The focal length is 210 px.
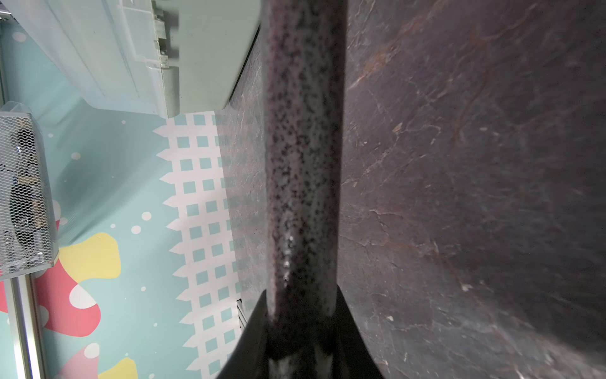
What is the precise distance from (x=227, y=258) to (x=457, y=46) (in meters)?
0.67

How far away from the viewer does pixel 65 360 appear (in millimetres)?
457

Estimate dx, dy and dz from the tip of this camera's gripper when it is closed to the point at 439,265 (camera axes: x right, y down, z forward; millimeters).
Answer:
(72, -11, 13)

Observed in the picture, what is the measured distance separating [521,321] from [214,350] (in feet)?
2.36

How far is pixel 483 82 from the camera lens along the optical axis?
0.08 m

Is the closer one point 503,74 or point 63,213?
point 503,74

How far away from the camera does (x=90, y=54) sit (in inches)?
9.35

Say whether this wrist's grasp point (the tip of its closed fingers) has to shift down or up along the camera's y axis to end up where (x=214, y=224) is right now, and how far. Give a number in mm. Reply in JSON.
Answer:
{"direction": "down", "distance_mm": 62}

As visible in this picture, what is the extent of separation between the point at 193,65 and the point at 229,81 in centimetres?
7.2

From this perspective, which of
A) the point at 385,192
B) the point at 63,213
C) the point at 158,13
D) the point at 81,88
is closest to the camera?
the point at 385,192

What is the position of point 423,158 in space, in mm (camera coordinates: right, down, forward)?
(65, -12, 109)

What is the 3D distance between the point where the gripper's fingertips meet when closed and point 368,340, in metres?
0.10

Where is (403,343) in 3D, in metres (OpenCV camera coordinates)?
(0.067, 0.094, 0.134)

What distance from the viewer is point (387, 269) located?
13.7cm

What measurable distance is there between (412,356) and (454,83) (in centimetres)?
14.4

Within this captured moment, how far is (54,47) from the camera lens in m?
0.22

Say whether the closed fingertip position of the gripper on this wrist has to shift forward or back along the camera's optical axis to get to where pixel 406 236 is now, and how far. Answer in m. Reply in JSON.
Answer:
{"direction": "forward", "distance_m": 0.027}

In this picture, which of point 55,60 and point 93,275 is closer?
point 55,60

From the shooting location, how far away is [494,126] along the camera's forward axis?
0.08 metres

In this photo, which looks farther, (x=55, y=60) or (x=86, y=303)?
(x=86, y=303)

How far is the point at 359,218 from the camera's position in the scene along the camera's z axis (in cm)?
15.3

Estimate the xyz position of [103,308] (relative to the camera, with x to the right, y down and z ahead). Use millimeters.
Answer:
(-450, 272, 492)

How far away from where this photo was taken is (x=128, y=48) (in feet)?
0.76

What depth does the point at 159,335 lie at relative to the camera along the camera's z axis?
21.21 inches

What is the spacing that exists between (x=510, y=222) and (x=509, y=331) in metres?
0.04

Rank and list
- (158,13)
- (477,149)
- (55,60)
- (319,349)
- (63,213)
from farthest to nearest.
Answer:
(63,213) > (55,60) > (158,13) > (477,149) > (319,349)

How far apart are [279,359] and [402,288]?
0.308 feet
